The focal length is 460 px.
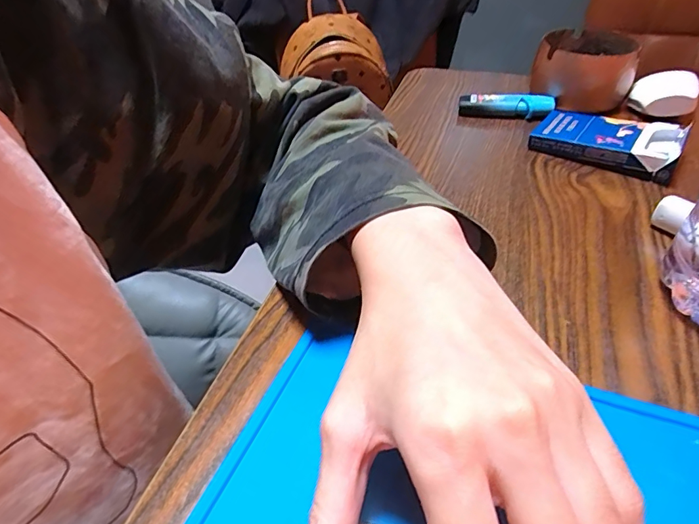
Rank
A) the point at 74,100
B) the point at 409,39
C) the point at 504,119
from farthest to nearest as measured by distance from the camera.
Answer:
the point at 409,39 → the point at 504,119 → the point at 74,100

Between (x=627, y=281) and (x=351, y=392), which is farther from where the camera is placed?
(x=627, y=281)

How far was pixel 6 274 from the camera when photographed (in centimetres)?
20.2

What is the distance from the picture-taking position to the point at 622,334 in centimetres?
22.3

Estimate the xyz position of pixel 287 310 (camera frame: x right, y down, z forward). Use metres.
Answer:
(-0.033, 0.027, 0.251)

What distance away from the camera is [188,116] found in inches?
10.02

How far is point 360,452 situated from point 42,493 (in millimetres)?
199

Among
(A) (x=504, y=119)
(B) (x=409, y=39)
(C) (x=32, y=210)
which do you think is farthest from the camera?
(B) (x=409, y=39)

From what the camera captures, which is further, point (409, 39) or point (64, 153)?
point (409, 39)

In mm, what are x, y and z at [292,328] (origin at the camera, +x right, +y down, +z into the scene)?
(-29, 36, 242)

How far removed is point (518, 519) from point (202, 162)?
0.244 m

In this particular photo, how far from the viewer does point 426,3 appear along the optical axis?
43.38 inches

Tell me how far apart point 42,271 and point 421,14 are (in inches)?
43.58

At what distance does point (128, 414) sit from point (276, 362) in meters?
0.103

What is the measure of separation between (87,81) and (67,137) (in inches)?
1.06

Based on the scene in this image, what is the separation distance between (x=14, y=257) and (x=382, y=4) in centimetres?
104.5

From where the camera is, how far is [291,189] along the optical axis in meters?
0.259

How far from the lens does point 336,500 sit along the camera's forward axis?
14.3 cm

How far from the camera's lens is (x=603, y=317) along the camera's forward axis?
233mm

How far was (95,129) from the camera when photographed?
0.228 meters

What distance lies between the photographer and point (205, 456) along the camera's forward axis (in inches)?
7.54

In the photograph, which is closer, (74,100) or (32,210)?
(32,210)

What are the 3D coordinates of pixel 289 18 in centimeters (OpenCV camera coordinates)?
(-11.9, -49.9, 97.1)
